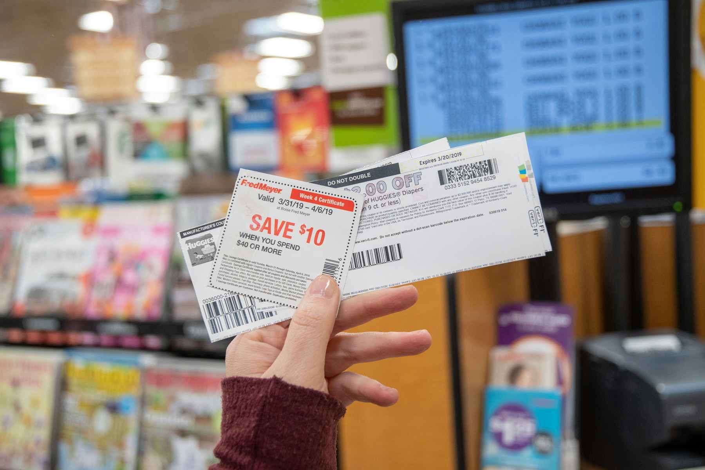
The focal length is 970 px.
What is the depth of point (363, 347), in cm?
121.2
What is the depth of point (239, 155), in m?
2.67
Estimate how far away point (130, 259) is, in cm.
213.5
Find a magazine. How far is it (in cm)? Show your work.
Position in the image: (184, 219)
Edges: (178, 319), (202, 195)
Apparent size = √((202 - 178)² + (319 - 195)²) = 126 px
Real size ≈ 27.0 cm
Distance = focal length × real size / apparent size = 970 × 27.0 / 126 = 207.9 cm
